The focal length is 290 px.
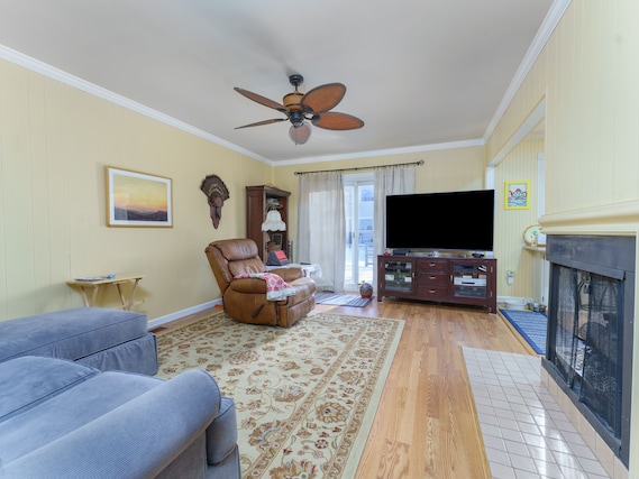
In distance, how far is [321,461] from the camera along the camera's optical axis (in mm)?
1342

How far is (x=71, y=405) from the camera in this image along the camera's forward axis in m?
1.04

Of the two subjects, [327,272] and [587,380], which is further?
[327,272]

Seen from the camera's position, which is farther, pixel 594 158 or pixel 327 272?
pixel 327 272

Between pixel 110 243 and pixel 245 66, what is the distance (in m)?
2.14

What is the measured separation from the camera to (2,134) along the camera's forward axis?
2.22 meters

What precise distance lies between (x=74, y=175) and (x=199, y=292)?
194cm

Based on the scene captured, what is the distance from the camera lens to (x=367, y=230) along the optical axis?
5.07 meters

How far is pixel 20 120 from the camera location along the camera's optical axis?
232cm

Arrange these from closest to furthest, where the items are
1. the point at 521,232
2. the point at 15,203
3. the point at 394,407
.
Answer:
1. the point at 394,407
2. the point at 15,203
3. the point at 521,232

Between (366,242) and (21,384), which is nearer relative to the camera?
(21,384)

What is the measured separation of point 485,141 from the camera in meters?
4.16

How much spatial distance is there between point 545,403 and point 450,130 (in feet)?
10.7

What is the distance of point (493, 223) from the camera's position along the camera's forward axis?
3.81m

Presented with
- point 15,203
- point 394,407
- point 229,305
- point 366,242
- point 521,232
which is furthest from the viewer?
point 366,242

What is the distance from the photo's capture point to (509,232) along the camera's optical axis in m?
4.16

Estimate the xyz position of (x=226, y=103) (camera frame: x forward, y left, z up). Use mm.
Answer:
(3086, 982, 1439)

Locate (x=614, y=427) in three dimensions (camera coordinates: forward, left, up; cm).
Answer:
(117, -121, -77)

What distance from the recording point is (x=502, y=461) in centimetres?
131

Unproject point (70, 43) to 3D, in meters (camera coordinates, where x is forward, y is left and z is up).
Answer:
(2.12, 1.80, 1.42)

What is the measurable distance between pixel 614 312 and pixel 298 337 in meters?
2.32

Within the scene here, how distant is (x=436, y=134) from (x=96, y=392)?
4.32m

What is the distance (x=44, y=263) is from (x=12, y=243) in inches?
9.9
